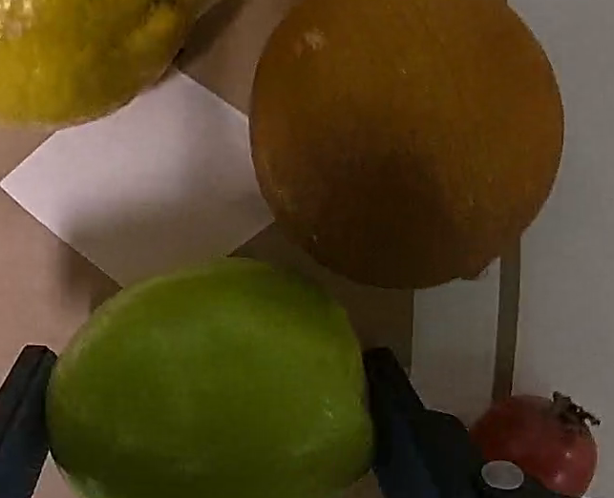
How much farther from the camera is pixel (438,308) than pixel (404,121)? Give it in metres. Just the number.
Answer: 0.05
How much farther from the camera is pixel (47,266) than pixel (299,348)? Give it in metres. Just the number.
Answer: 0.04
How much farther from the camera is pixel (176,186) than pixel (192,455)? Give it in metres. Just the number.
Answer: 0.04
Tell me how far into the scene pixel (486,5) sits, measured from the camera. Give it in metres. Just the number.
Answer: 0.08
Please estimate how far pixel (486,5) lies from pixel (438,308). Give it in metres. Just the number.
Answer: 0.07
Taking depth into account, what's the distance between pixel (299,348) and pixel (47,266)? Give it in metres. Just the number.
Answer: 0.08
